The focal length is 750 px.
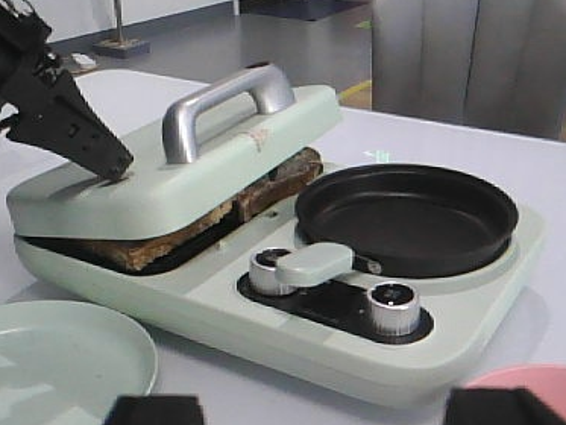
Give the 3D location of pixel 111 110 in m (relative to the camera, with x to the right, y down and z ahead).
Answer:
(-0.233, -0.139, 1.035)

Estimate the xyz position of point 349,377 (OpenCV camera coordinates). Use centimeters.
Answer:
(3.8, 9.5, 42.6)

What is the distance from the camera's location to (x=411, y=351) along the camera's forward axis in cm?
41.9

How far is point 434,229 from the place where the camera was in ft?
1.849

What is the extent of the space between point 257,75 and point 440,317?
0.232m

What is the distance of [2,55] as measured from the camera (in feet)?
1.431

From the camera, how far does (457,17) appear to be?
1754 mm

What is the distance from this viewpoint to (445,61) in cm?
178.0

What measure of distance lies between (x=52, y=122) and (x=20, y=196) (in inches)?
4.00

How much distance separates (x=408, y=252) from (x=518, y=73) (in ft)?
4.320

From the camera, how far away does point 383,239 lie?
54.9cm

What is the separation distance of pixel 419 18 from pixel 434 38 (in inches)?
2.34

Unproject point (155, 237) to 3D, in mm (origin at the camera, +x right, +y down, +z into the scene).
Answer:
(-86, 17, 509)

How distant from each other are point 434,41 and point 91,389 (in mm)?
1466

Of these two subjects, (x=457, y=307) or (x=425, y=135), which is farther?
(x=425, y=135)

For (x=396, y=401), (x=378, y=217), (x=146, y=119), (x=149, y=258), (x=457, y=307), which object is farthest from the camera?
(x=146, y=119)

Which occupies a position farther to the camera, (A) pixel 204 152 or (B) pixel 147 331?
(B) pixel 147 331

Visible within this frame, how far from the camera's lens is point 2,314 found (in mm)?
539

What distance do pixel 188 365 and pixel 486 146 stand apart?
1.720 feet

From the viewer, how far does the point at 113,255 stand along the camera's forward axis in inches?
20.08

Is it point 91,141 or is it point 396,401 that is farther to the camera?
point 91,141

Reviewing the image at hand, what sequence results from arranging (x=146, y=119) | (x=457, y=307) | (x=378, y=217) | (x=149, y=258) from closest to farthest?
(x=457, y=307)
(x=149, y=258)
(x=378, y=217)
(x=146, y=119)

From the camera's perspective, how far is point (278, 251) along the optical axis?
483mm
